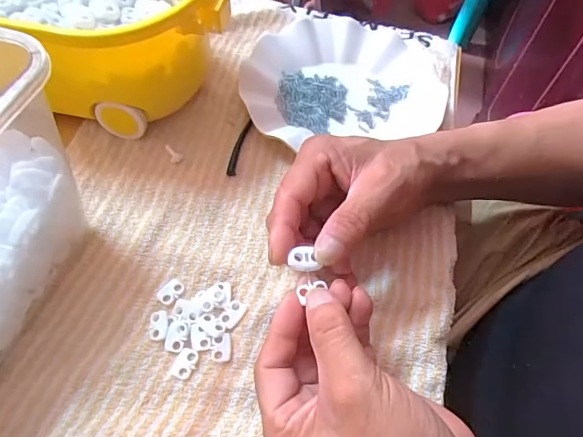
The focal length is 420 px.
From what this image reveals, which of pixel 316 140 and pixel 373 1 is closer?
pixel 316 140

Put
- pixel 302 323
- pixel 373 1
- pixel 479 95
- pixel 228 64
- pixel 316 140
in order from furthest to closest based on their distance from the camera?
pixel 373 1 > pixel 479 95 > pixel 228 64 > pixel 316 140 > pixel 302 323

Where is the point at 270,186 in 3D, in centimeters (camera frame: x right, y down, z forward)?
(-1.7, -2.6, 34.1)

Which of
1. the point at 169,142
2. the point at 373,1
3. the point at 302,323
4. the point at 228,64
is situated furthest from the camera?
the point at 373,1

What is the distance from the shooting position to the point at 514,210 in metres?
0.343

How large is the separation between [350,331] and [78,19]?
0.290 meters

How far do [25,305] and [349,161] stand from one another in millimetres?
218

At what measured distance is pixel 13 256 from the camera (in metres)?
0.227

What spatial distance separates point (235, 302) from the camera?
28.4 centimetres

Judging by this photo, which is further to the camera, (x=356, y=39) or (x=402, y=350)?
(x=356, y=39)

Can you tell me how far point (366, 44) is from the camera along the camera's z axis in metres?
0.432

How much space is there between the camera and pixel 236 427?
24.5 centimetres

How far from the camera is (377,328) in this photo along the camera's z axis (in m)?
0.285

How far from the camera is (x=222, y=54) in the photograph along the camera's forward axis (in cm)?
42.3

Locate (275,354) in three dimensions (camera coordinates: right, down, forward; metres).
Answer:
(-0.009, 0.073, 0.224)

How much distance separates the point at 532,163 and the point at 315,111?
18.2 centimetres

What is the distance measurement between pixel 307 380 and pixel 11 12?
33.9 cm

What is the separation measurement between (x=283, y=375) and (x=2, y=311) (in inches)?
6.32

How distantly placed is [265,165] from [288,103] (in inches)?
2.72

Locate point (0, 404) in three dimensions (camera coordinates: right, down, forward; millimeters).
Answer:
(-171, 110, 246)

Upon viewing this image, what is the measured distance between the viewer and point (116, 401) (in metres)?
0.251

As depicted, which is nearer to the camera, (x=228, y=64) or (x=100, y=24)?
(x=100, y=24)

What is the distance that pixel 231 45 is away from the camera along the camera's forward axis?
16.93 inches
